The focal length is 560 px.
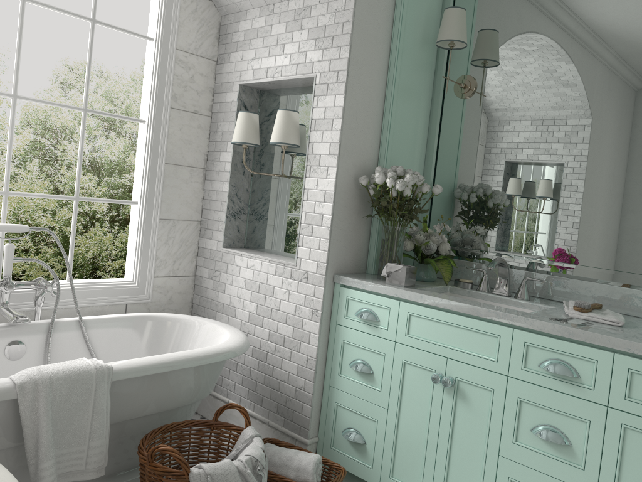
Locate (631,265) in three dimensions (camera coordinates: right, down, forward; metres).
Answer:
(1.55, 0.24, 2.77)

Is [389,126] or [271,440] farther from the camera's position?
[389,126]

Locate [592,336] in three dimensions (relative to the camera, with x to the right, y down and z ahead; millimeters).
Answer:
(1075, 471, 2198)

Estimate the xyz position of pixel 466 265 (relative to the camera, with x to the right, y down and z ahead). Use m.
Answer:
(0.88, 0.29, 3.35)

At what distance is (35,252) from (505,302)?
23.5ft

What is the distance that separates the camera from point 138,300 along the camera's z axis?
359cm

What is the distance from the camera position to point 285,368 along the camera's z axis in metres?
3.25

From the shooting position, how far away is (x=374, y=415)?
2899 mm

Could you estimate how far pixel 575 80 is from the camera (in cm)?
299

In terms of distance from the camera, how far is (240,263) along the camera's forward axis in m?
3.58

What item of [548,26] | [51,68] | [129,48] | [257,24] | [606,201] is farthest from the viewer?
[129,48]

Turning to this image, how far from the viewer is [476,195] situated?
335 centimetres

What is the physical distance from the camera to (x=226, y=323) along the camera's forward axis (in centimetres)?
364

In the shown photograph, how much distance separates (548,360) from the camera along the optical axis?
7.60ft

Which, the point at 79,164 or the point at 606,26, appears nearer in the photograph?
the point at 606,26

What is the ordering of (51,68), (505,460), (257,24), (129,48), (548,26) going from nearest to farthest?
(505,460) < (548,26) < (257,24) < (51,68) < (129,48)

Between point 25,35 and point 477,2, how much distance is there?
21.8ft

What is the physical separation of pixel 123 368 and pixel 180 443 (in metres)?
0.46

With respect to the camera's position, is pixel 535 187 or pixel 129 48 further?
pixel 129 48

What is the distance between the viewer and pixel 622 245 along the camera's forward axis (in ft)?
9.19

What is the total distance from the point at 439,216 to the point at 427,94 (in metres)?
0.78

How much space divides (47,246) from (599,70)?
25.0 ft

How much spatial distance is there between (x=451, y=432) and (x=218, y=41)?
2870 mm
